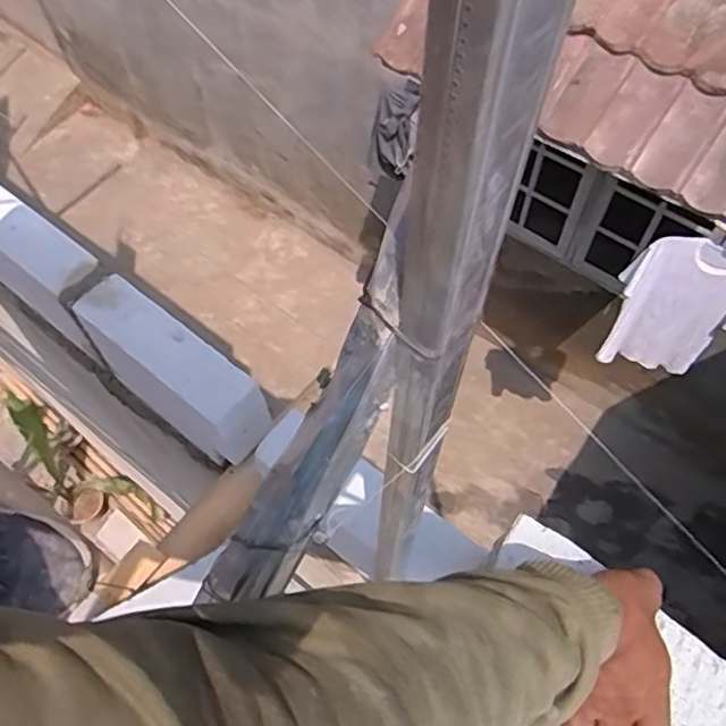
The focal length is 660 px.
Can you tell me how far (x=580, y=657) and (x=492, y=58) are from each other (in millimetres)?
323

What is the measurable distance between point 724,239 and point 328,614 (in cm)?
245.8

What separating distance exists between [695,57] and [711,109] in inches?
7.53

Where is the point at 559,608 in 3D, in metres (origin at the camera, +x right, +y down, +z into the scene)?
(0.106, 0.132, 0.358)

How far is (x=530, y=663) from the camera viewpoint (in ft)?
1.040

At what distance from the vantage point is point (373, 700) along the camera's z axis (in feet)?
0.775

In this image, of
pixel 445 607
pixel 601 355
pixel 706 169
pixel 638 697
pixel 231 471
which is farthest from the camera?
pixel 601 355

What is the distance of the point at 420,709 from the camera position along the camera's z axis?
241 millimetres

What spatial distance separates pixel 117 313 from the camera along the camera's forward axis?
0.858 metres

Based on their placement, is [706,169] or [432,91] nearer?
[432,91]

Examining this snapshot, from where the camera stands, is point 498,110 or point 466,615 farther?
point 466,615

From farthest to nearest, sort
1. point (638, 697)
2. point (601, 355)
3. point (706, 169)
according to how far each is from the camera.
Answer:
point (601, 355) > point (706, 169) > point (638, 697)

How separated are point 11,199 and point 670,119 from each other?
2121 mm

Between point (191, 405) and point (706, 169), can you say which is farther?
point (706, 169)

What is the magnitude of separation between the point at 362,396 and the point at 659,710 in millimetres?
361

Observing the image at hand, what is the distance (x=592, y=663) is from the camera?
35.2 centimetres

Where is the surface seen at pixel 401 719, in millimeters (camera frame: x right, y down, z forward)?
(13, 126, 234)

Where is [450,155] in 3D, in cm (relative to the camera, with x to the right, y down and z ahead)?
(2.0, -4.7, 15.0)

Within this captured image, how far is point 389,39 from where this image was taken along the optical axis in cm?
266.6

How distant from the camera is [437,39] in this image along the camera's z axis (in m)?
0.129

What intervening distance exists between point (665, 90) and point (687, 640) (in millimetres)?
2248

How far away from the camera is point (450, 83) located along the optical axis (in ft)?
0.441

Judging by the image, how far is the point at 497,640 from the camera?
307 mm
